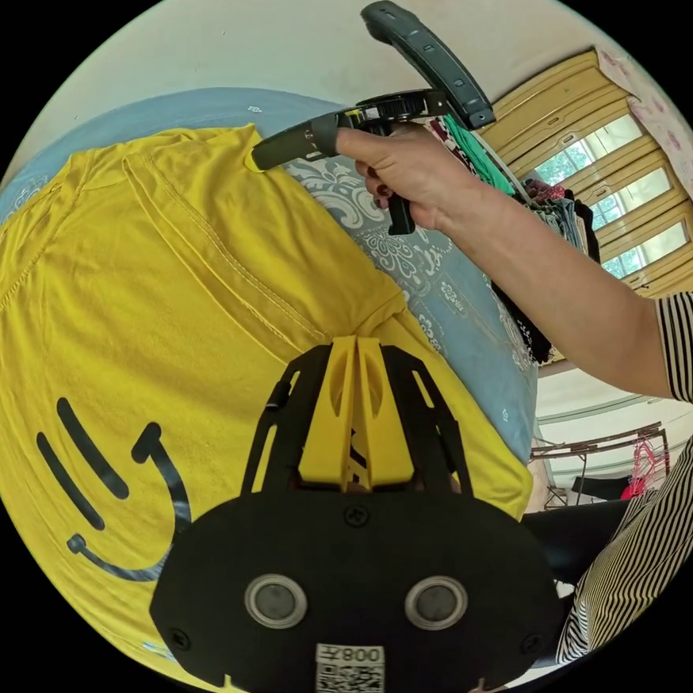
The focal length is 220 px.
- Where along the depth axis is the spot at pixel (280, 217), counting from the camera? [centimetres]
- about 19.1 cm
- Report the depth value at the spot at pixel (457, 384). [centimetres]
- about 25.6 cm
- Which one is farther, camera-wise: the spot at pixel (203, 326) or the spot at pixel (501, 296)?
- the spot at pixel (501, 296)
- How far is the spot at pixel (245, 193) from me, looking through this camera? [centimetres]
- about 18.0 cm
- What's the distance from my viewpoint to the spot at pixel (221, 278)? [centimetres]
- about 15.3 cm
